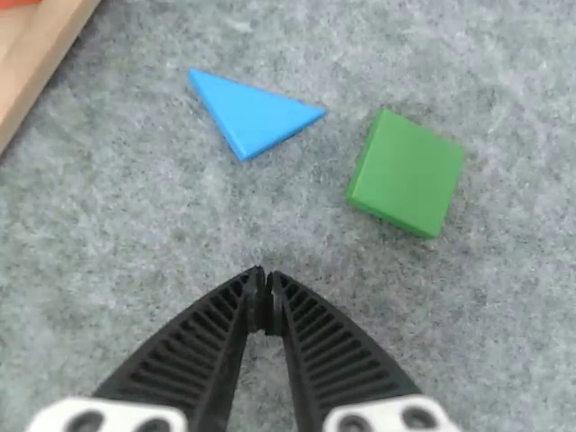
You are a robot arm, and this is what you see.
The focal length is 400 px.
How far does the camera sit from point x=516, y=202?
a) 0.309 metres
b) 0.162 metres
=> b)
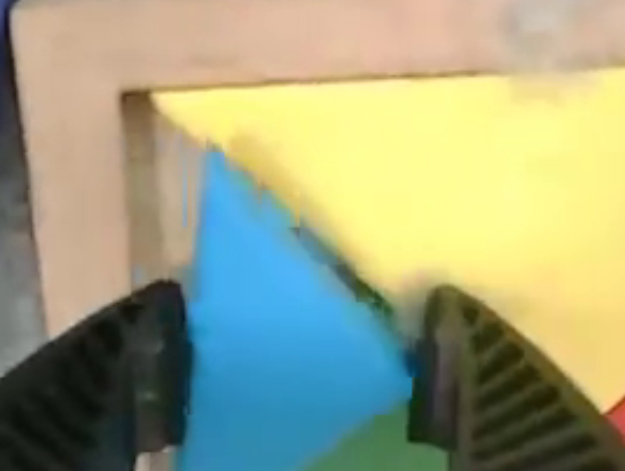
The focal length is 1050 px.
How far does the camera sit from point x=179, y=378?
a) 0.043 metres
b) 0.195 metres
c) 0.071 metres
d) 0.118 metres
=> d)
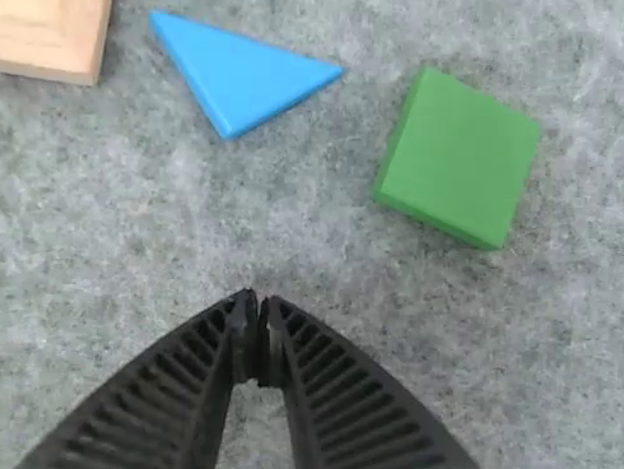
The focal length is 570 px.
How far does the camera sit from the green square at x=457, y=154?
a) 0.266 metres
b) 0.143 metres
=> b)
